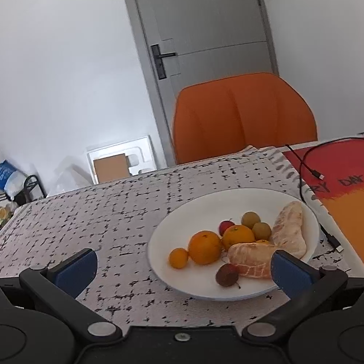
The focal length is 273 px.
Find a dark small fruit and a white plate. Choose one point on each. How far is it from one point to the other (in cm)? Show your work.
Dark small fruit: pixel (226, 275), depth ≈ 27.5 cm
White plate: pixel (175, 233), depth ≈ 36.5 cm
Difference in the image plane ≈ 6.5 cm
Depth difference = 36.5 - 27.5 = 9.0 cm
Distance = √(difference in the image plane² + depth difference²) = √(6.5² + 9.0²) = 11.1 cm
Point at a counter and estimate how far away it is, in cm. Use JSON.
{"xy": [109, 222], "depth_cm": 46.8}
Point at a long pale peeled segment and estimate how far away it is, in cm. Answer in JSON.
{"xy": [290, 233], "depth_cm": 29.6}
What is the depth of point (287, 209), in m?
0.326
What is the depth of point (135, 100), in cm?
174.5
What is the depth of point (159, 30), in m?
1.551
